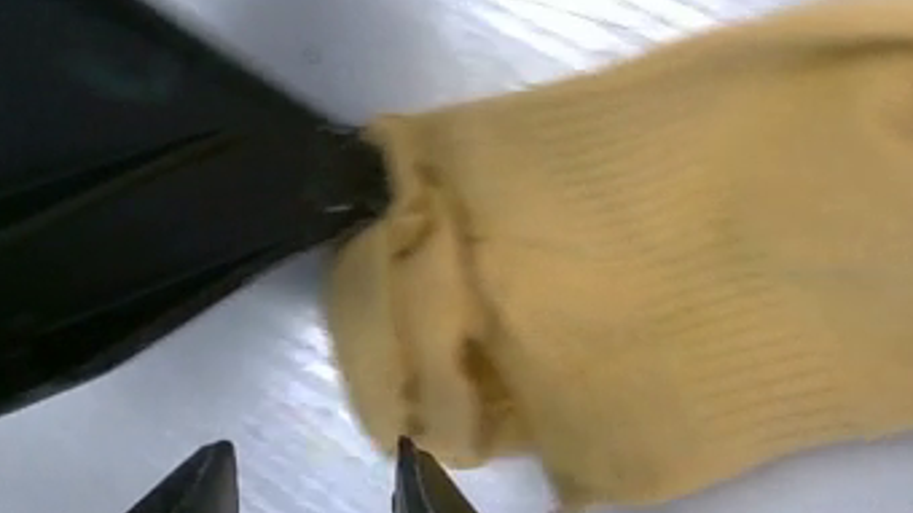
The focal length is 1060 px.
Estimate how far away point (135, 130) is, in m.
0.155
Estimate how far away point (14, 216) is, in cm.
14.5
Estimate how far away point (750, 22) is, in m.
0.170
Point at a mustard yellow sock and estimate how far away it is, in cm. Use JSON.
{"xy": [868, 213], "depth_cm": 16.7}
